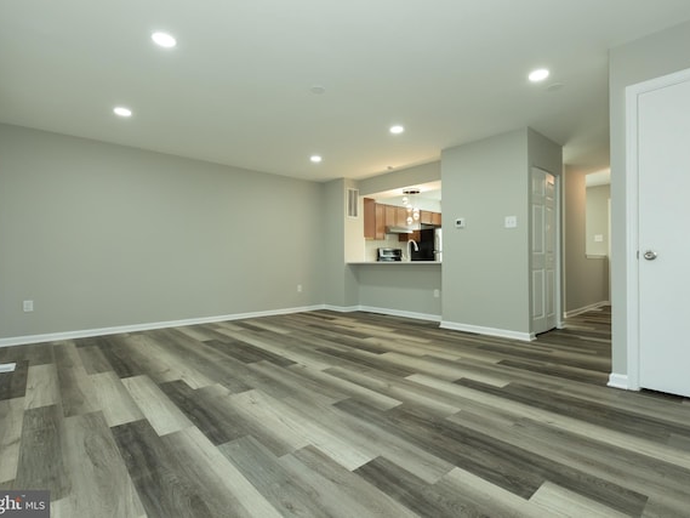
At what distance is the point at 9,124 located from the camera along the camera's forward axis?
402 centimetres

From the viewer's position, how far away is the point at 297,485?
1456 mm

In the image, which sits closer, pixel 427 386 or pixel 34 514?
pixel 34 514

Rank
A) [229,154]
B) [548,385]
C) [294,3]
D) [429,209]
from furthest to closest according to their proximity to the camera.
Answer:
[429,209] → [229,154] → [548,385] → [294,3]

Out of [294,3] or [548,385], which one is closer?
[294,3]

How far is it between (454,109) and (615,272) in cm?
211

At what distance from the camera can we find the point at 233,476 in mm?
1530

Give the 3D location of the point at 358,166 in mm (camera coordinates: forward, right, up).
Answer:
(5731, 223, 1496)

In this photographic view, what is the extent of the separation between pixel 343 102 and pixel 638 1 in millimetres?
2230

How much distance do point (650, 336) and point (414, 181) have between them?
3.92 m

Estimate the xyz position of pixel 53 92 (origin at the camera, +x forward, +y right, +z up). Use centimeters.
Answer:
(325, -262, 150)

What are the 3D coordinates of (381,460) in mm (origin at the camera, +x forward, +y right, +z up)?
(1628, 170, -931)

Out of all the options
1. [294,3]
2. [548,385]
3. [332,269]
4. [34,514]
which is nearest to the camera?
[34,514]

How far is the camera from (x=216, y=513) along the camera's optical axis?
1.30 m

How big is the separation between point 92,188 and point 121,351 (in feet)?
7.14

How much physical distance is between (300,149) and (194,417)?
12.1ft

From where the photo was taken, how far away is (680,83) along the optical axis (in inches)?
88.8

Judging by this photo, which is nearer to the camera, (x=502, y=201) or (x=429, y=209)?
(x=502, y=201)

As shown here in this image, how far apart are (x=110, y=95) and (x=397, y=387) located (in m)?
3.57

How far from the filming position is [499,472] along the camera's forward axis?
1510 mm

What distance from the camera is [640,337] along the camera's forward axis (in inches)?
94.6

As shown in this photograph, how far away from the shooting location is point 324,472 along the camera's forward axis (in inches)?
60.8

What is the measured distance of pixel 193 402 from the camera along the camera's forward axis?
235cm
